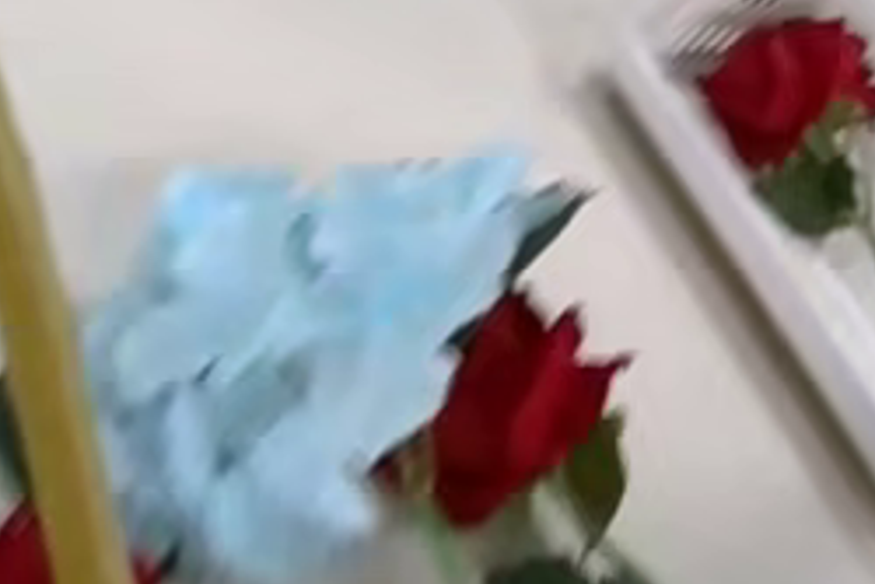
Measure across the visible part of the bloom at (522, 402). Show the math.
Actual size: about 8.0 cm
Edge pixels: (460, 526), (567, 313)
Size in pixels = sqrt((567 - 460)^2 + (526 - 313)^2) = 238 px
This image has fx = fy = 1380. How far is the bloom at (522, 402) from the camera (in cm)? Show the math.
Distance = focal length * actual size / size in pixels = 1380 * 8.0 / 238 = 46.4 cm
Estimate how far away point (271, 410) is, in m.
0.352
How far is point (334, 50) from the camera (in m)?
0.613
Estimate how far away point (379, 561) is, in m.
0.439
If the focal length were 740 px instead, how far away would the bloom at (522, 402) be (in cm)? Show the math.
Distance = focal length * actual size / size in pixels = 740 * 8.0 / 238 = 24.9 cm
